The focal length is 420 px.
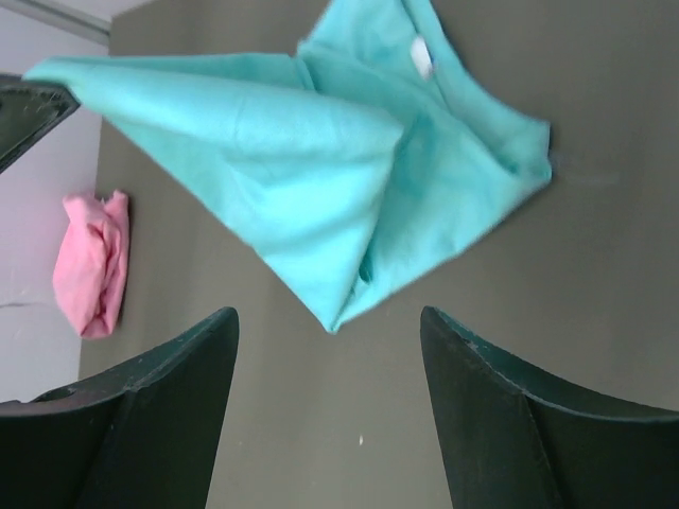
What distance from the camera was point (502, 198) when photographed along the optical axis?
231mm

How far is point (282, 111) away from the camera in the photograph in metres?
0.216

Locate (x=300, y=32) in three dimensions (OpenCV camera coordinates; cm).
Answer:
(-3.4, -19.7, 35.9)

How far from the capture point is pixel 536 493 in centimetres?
6.7

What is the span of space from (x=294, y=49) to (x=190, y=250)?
24.4cm

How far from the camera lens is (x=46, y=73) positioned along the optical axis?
0.223m

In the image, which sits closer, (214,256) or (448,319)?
(448,319)

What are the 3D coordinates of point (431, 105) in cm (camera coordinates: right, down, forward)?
(5.8, -9.6, 26.1)

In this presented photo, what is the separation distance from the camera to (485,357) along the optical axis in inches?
3.79

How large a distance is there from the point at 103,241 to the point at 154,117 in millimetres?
401

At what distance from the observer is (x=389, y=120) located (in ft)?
0.719

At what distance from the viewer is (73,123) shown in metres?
0.677

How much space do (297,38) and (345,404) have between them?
31.2cm

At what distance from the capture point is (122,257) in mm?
569

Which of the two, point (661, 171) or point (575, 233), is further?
point (575, 233)

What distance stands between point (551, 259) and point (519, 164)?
5.5 centimetres

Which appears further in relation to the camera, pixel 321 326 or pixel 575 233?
pixel 321 326

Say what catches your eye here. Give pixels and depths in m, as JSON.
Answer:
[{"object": "teal cloth t-shirt", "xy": [350, 159], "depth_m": 0.225}]
